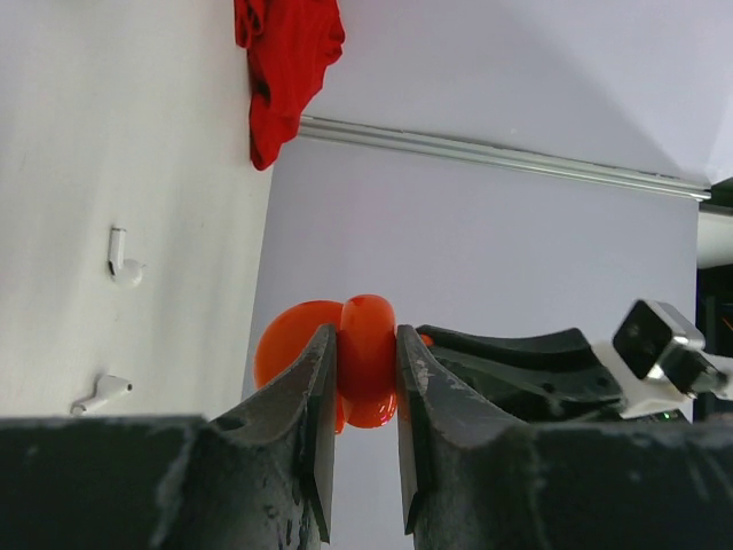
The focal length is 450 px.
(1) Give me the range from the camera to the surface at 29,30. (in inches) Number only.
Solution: 5.8
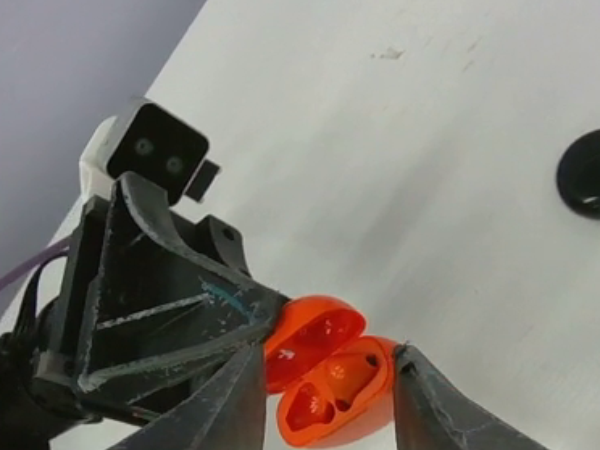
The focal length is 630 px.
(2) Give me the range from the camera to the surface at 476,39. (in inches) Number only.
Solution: 16.6
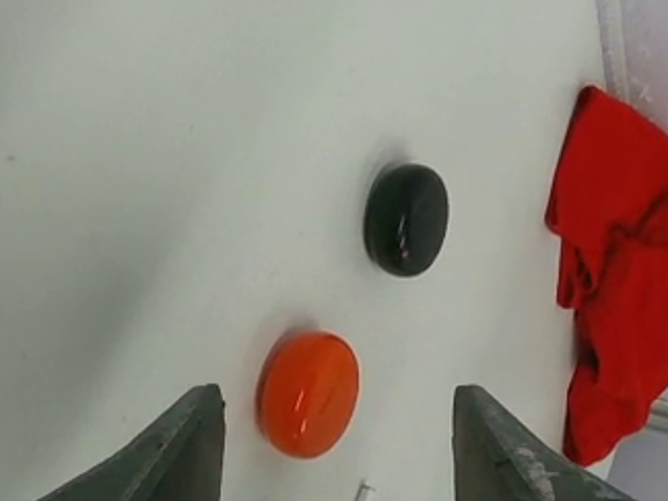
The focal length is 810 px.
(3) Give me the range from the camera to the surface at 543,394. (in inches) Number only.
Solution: 24.0
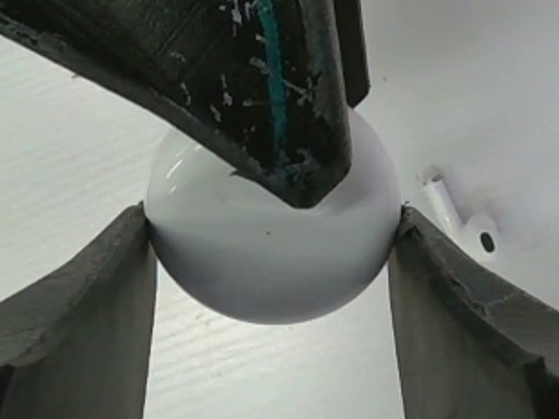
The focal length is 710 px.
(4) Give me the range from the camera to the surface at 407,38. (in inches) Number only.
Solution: 9.0
